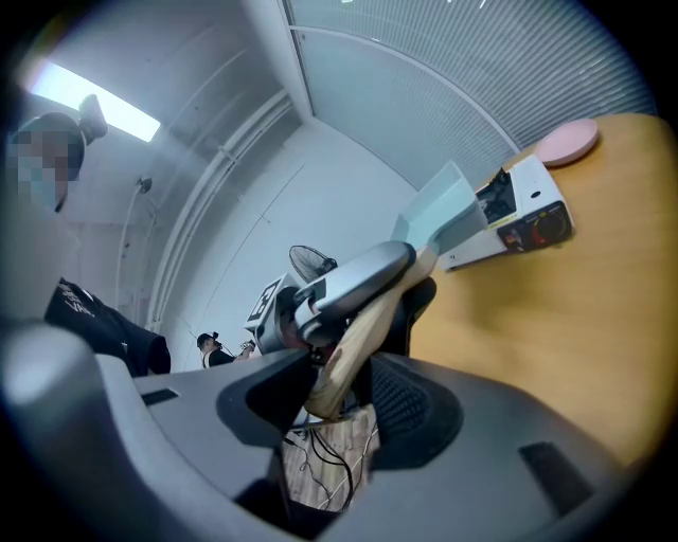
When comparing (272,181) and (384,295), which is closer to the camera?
(384,295)

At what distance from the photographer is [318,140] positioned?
1.625 metres

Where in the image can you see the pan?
[440,217]

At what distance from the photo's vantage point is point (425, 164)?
1.106m

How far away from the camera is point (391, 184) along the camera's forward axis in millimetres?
1548

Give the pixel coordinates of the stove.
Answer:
(524, 217)

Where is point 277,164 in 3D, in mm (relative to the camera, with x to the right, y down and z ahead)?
(-801, -1359, 1746)

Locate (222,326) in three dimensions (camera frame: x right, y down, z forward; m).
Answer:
(-1.781, 0.847, 2.057)

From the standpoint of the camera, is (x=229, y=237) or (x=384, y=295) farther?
(x=229, y=237)

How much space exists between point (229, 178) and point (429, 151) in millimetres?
2339

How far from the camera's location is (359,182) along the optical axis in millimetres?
1607

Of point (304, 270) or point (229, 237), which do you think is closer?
point (304, 270)

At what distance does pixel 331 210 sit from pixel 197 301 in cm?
249.6

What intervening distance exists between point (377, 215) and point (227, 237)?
1.961 meters

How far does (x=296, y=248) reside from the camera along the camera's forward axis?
1587mm

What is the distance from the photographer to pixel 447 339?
268 millimetres

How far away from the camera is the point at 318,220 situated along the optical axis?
1.746 metres

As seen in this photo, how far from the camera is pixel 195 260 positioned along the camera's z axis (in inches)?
77.67

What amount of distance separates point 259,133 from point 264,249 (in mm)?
1403
